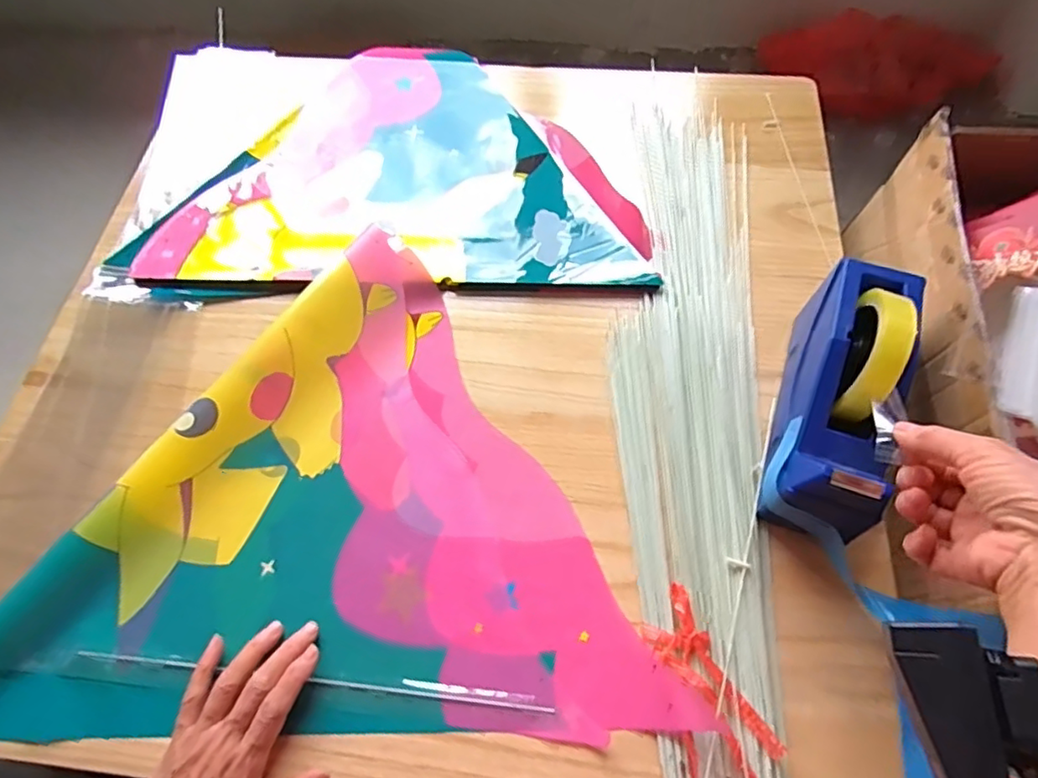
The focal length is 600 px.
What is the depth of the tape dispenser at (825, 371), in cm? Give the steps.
Edge pixels: (897, 270), (844, 543)
Physical size ~ 21.3 cm
Size in pixels = sqrt((897 - 844)**2 + (543 - 270)**2) = 278 px
Distance = focal length * physical size / size in pixels = 600 * 21.3 / 278 = 46.0 cm
